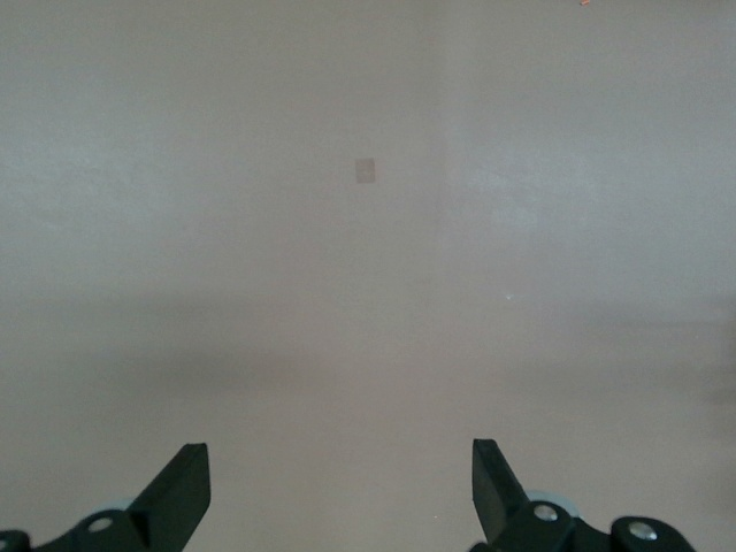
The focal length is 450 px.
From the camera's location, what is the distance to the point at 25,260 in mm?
550

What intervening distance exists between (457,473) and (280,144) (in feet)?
1.608

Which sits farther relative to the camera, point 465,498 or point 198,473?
point 465,498

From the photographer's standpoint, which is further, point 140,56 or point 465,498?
point 465,498

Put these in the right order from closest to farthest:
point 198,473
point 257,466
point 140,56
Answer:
point 198,473 < point 140,56 < point 257,466

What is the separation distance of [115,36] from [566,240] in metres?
0.607

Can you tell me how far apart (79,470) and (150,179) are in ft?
1.291

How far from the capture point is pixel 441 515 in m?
0.610

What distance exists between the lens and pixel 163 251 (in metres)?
0.557

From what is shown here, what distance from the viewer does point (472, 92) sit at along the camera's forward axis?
1.800ft

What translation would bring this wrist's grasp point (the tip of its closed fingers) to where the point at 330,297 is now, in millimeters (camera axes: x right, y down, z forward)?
(-42, -41, 407)

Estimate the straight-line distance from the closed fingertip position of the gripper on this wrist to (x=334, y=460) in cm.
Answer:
46.9

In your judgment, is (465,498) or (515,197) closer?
(515,197)

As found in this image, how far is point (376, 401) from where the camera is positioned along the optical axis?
58.9 centimetres

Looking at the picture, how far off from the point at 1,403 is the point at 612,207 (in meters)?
0.825

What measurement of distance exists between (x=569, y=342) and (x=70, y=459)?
676mm

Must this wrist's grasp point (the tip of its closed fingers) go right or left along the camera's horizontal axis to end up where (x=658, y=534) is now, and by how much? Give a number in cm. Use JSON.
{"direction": "right", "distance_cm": 7.0}

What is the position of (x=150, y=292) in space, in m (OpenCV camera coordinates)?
(-0.280, 0.015, 0.562)

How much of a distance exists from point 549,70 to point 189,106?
44.5 centimetres

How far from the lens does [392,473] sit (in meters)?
0.601

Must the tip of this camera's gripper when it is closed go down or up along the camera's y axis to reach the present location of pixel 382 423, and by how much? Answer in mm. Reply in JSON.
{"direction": "down", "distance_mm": 128}

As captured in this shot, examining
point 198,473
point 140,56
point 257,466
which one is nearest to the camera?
point 198,473

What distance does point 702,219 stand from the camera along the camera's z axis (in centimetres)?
57.7

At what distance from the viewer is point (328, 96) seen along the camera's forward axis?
21.37 inches

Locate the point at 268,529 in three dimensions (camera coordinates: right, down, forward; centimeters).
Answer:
(-14.1, 33.9, 60.4)

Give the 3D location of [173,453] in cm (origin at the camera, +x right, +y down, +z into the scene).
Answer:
(-26.3, 22.9, 58.6)

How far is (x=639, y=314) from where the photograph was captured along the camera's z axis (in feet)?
1.929
